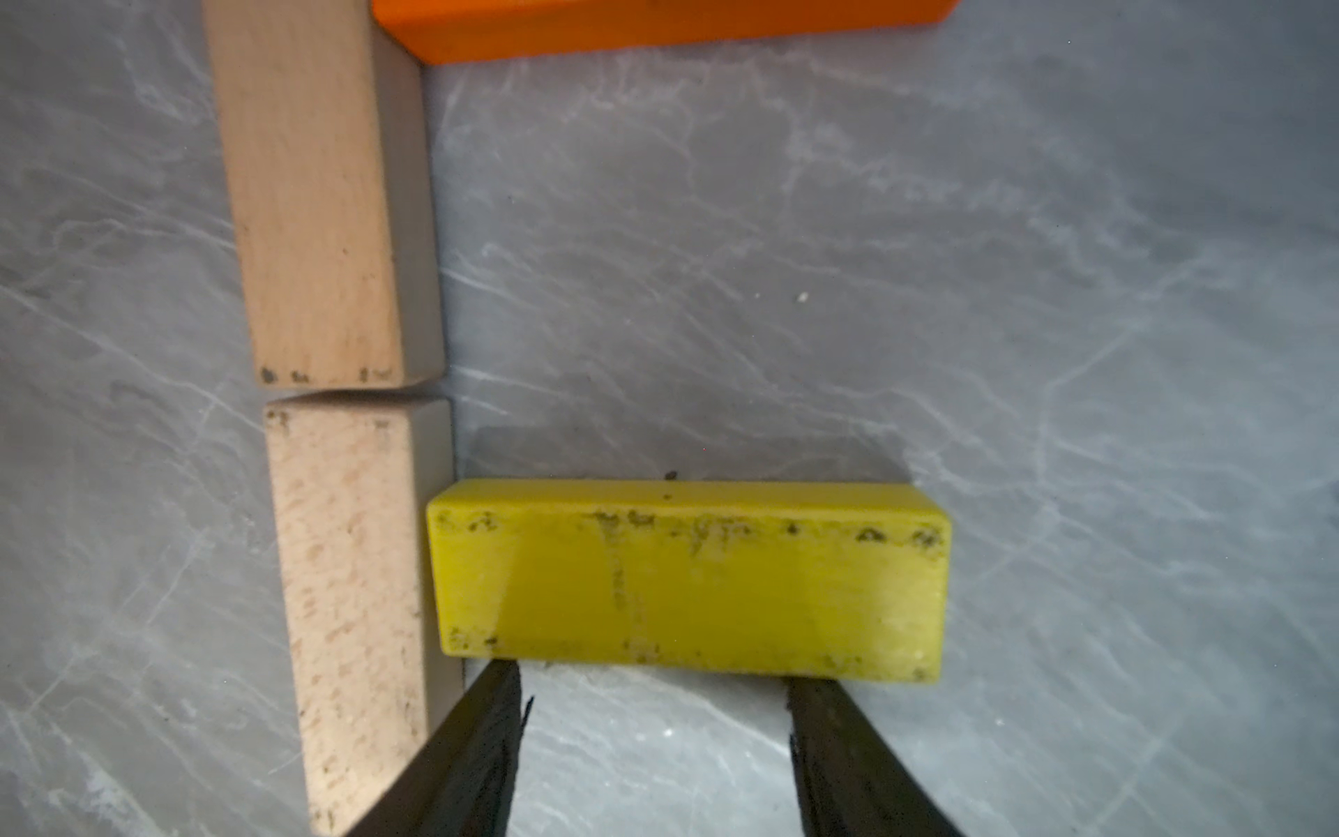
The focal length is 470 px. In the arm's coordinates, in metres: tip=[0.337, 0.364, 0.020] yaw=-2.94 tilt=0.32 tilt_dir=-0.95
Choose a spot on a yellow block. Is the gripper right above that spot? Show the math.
Yellow block: at (688, 580)
Going straight down, the gripper lands at: (663, 650)
Offset right in the picture ≈ 0.006 m
Offset up in the picture ≈ 0.025 m
Picture right, in the arm's axes = (cos(yaw), sin(yaw)) = (cos(-2.94), sin(-2.94)) = (-0.980, -0.200)
Picture up, in the arm's axes = (-sin(yaw), cos(yaw)) = (0.200, -0.980)
Move = offset right × picture right + offset up × picture up = 0.006 × (-0.980, -0.200) + 0.025 × (0.200, -0.980) = (-0.001, -0.026) m
New position = tip + move = (0.337, 0.364) + (-0.001, -0.026) = (0.336, 0.338) m
Distance to move = √((-0.001)² + (-0.026)²) = 0.026 m
Lined up (within 0.02 m)? 0.026 ≥ 0.02, so no
